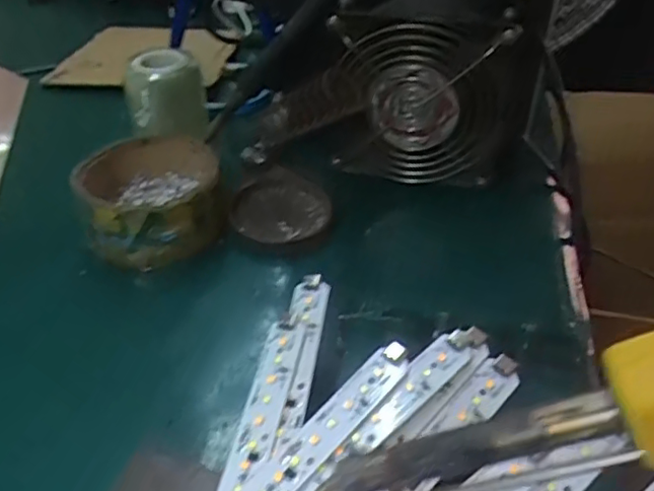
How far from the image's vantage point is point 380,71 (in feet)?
1.200

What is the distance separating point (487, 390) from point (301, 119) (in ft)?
0.668

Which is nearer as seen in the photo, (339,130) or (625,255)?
(339,130)

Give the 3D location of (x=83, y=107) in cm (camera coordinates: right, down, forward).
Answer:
(-20.5, -11.6, 51.9)

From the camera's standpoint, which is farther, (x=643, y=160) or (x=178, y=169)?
(x=643, y=160)

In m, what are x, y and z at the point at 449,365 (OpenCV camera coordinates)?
(0.053, 0.052, 0.267)

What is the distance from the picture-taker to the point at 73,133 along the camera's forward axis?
1.660 ft

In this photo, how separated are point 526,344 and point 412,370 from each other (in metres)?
0.091

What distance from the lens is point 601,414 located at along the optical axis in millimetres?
170

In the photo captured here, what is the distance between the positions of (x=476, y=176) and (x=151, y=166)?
0.219 meters

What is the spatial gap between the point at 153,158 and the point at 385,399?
0.241 m

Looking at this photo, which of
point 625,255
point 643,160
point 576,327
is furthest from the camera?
point 625,255

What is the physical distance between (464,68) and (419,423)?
200 mm

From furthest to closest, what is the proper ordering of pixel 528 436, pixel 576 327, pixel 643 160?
pixel 643 160, pixel 576 327, pixel 528 436

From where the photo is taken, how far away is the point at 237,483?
246 mm

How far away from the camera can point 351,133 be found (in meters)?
0.403

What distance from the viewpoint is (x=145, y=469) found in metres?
0.262

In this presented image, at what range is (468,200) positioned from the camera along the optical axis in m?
0.426

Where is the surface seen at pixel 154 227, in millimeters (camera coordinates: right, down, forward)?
(-98, -10, 352)

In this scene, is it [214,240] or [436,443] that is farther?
[214,240]

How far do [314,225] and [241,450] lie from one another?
168 millimetres

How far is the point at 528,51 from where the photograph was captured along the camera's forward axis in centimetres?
34.6

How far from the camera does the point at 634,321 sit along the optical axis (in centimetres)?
51.5
